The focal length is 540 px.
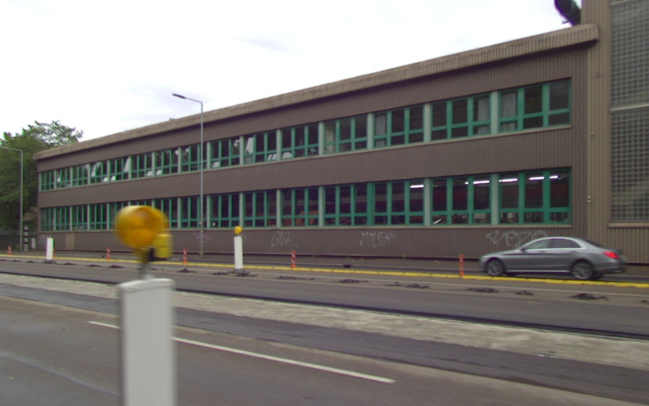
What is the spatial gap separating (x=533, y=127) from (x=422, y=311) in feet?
82.1

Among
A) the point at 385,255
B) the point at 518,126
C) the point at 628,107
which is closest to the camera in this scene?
the point at 628,107

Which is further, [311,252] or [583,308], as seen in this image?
[311,252]

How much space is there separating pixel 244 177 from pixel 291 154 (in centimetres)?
448

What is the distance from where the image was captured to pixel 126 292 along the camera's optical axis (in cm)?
1445

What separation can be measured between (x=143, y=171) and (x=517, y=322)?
137 ft

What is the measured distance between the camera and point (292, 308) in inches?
431

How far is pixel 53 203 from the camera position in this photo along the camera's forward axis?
55.7 metres

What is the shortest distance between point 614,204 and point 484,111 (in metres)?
7.39

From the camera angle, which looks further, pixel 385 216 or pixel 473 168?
pixel 385 216

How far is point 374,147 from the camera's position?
31625 millimetres

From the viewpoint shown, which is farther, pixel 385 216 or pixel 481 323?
pixel 385 216

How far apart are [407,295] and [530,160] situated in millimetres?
16771

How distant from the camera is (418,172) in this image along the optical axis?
2948cm

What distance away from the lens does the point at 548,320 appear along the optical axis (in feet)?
28.5

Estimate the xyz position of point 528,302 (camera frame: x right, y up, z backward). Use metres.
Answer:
(3.80, -1.82, -10.37)

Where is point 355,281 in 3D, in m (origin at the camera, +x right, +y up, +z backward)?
(0.92, -2.28, -16.26)

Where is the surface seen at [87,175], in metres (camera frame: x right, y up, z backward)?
(-23.04, 2.57, -51.67)

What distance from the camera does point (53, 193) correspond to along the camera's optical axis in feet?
183

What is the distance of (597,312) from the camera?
921 centimetres

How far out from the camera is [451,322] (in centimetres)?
902

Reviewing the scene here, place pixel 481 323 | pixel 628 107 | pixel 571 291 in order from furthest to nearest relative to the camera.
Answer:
pixel 628 107 > pixel 571 291 > pixel 481 323

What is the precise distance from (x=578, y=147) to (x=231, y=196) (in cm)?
2279
